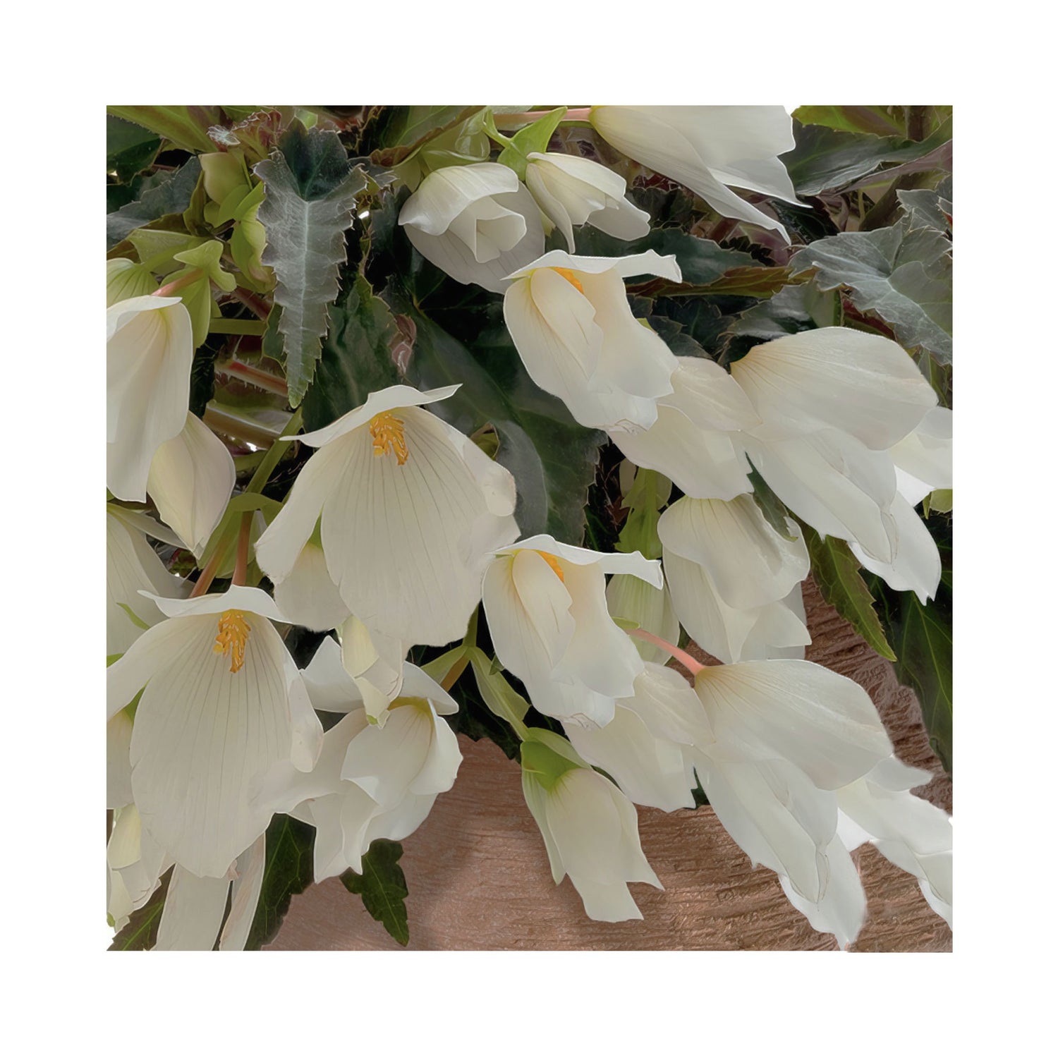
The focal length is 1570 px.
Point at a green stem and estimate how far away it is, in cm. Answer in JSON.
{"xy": [274, 455], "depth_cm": 32.1}
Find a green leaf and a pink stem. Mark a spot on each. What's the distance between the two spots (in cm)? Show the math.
Green leaf: pixel (307, 238), depth ≈ 28.9 cm
Pink stem: pixel (670, 649), depth ≈ 31.6 cm
Difference across the image ≈ 10.4 cm
Depth difference = 31.6 - 28.9 = 2.7 cm
Distance = √(difference across the image² + depth difference²) = √(10.4² + 2.7²) = 10.7 cm
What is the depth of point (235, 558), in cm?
31.6
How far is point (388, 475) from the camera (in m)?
0.297
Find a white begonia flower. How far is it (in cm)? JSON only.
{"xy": [213, 724], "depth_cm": 30.5}
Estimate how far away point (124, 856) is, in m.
0.326
